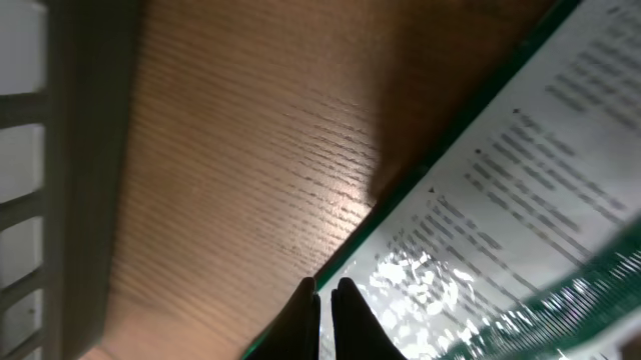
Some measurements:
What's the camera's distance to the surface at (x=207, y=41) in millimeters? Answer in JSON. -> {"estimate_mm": 126}
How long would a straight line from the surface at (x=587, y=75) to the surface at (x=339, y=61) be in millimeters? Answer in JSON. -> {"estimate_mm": 72}
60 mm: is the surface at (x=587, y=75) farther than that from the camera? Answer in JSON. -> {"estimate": true}
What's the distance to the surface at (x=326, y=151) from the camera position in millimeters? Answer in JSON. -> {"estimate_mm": 125}
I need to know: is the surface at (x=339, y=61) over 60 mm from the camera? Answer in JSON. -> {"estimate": true}
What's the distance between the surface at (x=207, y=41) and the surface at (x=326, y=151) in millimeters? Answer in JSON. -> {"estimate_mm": 63}
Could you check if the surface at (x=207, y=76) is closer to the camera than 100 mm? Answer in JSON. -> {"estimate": false}
